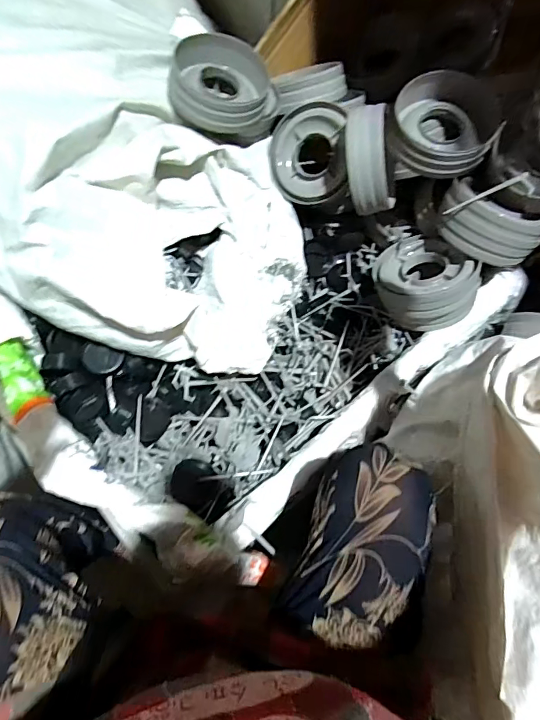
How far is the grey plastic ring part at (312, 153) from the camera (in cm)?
77.6
